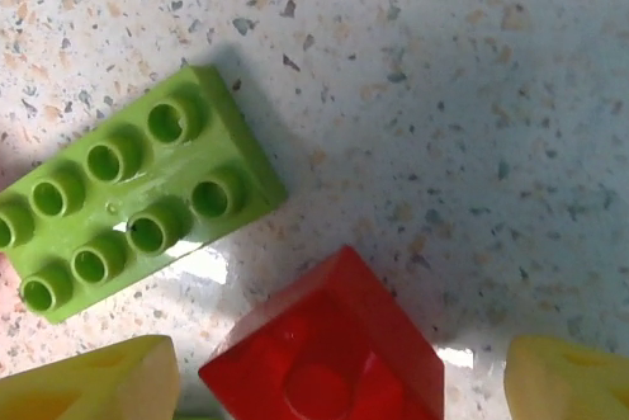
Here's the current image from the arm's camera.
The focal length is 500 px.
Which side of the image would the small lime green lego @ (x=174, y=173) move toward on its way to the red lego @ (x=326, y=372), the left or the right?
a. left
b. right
b
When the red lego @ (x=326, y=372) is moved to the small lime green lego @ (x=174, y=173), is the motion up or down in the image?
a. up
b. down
a
